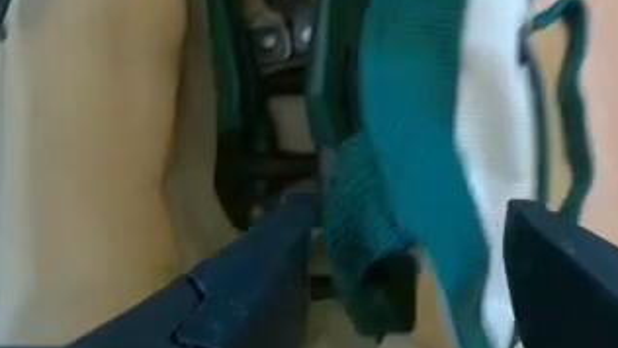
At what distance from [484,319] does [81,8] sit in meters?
0.12

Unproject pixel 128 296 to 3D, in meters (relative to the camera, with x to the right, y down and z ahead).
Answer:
(-0.048, 0.032, 0.174)

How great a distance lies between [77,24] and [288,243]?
0.10 metres

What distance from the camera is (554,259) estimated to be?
0.276 feet

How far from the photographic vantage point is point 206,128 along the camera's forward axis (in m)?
0.21

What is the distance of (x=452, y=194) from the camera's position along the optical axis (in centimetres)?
10.9

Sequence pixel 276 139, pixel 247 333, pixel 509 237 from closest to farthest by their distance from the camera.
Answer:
pixel 247 333 < pixel 509 237 < pixel 276 139

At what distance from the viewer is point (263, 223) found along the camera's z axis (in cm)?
9.4

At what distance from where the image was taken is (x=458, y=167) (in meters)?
0.11

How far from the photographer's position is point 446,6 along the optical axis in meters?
0.10

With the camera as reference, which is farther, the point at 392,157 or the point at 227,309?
the point at 392,157

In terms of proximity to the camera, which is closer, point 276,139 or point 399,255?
point 399,255

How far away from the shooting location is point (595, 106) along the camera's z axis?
22.3cm

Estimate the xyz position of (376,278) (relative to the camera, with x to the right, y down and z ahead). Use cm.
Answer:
(1.3, 2.0, 12.2)

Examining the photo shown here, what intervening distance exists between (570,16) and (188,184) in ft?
0.49

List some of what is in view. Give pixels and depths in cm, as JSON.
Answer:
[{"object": "green handle strap", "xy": [372, 249], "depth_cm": 11.5}]

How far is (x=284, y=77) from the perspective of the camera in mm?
204

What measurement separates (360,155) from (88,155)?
0.273ft
